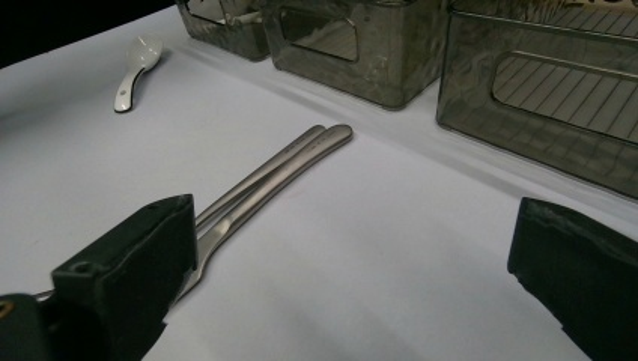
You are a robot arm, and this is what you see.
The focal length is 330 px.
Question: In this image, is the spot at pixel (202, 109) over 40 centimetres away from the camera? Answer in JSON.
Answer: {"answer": false}

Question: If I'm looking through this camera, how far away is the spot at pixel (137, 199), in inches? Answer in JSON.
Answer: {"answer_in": 9}

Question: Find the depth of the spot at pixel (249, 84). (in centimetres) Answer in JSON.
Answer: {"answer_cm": 31}

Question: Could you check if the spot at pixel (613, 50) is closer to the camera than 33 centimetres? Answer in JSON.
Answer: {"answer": true}

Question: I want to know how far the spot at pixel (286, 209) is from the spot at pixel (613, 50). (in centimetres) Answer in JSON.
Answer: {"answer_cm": 17}

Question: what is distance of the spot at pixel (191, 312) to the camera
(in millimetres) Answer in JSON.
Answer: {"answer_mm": 158}

